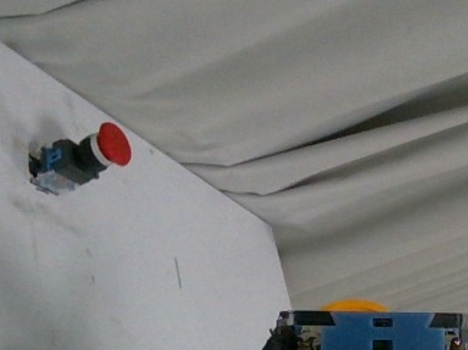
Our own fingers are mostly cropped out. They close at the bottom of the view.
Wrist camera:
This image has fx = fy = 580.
The forward offset of the red-capped button from the gripper's fingertips along the gripper's pointing direction is 34.9 centimeters.
Taken left-right from the claw, the red-capped button is located 17.1 centimeters to the left.
